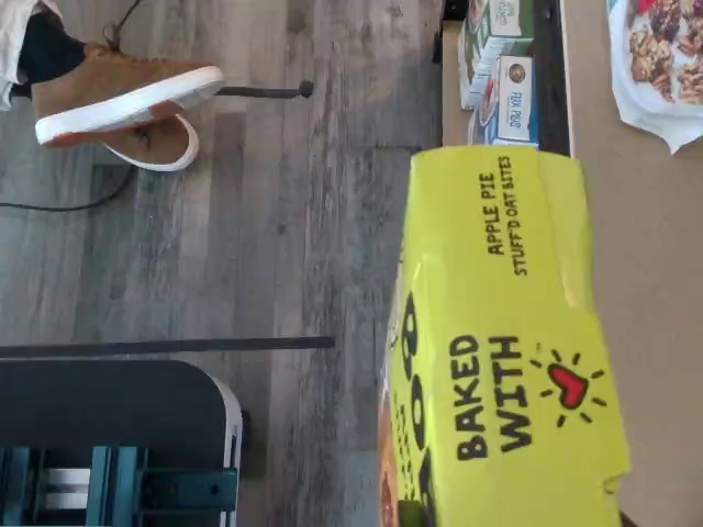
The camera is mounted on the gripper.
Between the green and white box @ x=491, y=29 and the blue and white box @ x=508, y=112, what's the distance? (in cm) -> Around 12.5 cm.
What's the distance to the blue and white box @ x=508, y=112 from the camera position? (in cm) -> Around 86.9 cm.
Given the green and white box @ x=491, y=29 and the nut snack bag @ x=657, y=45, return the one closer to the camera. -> The nut snack bag.
